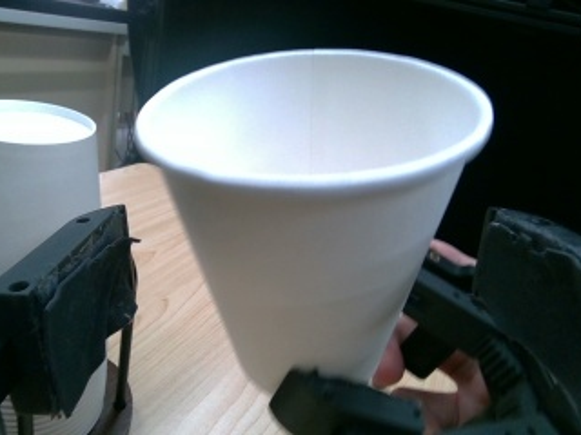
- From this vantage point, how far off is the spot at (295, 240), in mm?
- 77 mm
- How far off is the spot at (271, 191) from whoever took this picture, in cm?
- 6.9 cm
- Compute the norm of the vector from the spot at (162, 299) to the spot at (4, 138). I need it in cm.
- 25.4 cm
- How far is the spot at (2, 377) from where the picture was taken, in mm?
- 67 mm
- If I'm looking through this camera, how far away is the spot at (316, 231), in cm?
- 7.5 cm
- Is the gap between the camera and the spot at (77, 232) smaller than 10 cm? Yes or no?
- Yes
